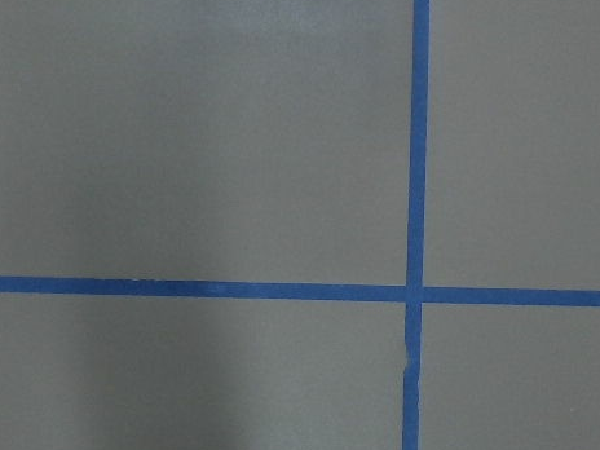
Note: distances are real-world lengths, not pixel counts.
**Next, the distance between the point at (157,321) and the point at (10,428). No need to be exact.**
4 inches.

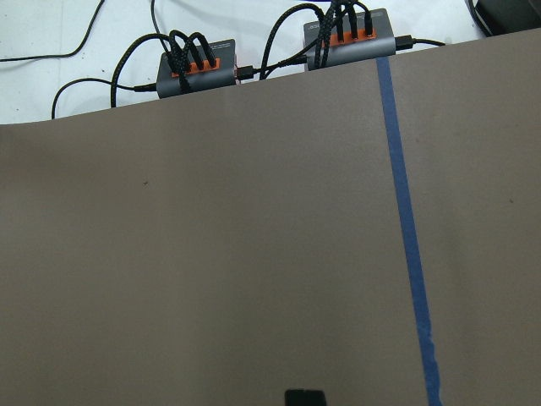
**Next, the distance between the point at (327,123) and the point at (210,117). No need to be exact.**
4 inches.

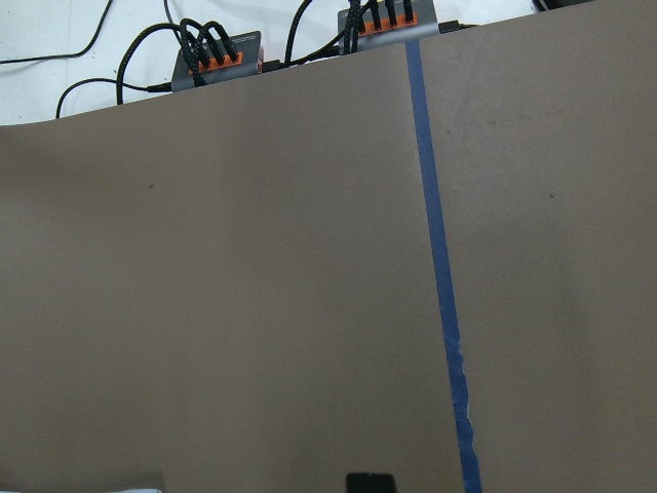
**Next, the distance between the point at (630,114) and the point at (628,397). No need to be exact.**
7 inches.

